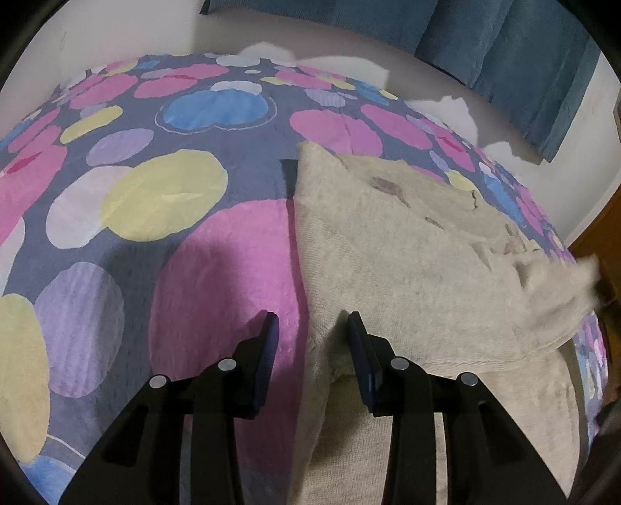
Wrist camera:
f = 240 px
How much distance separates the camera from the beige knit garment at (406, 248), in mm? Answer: 170 mm.
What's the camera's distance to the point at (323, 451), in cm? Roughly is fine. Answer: 8 cm.
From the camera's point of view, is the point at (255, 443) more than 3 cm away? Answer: Yes.
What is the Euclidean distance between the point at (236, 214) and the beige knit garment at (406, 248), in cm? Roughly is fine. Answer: 13 cm.
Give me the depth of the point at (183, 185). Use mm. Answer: 151 mm.
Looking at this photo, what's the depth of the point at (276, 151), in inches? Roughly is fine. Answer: 8 in.
